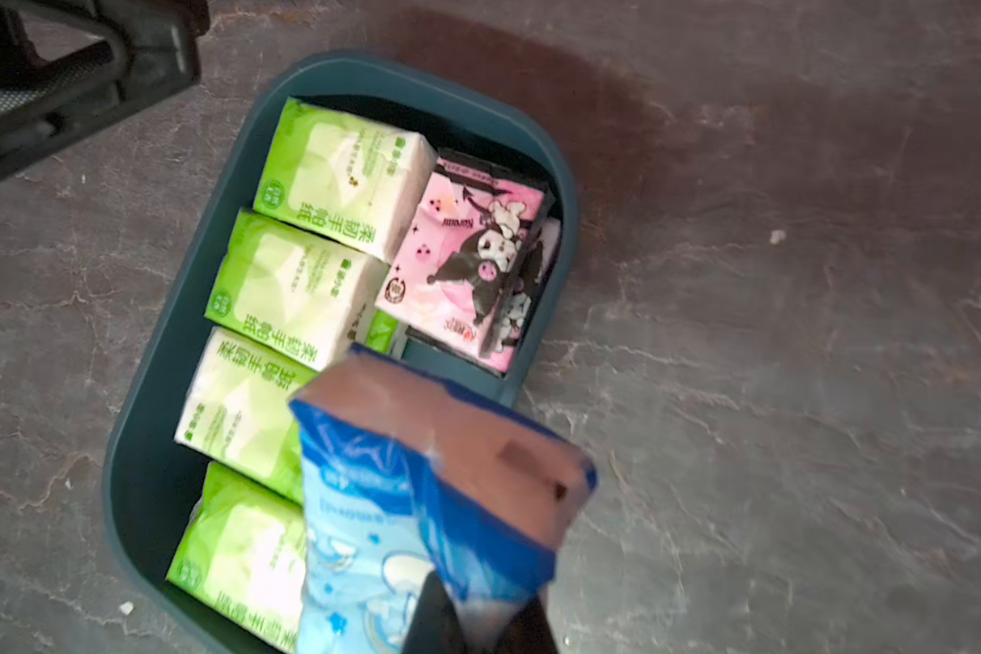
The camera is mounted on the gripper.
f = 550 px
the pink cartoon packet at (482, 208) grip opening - 5.0 cm
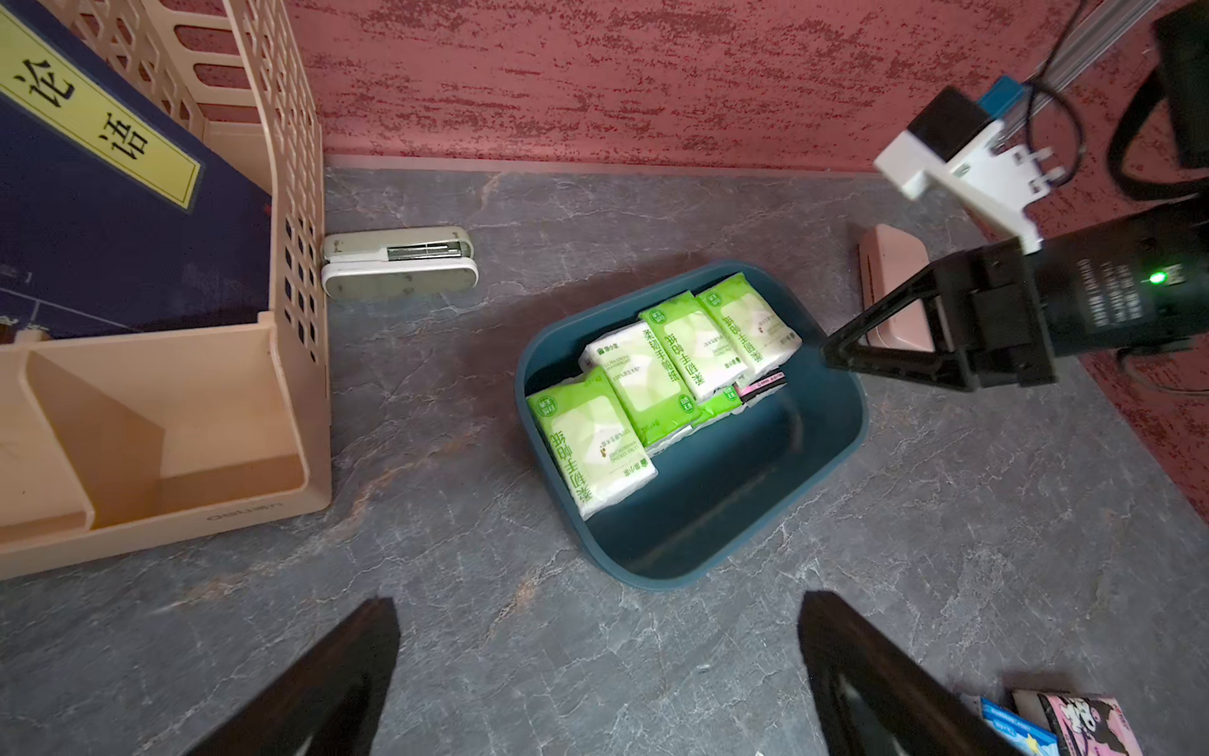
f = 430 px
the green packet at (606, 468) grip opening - 5.0 cm
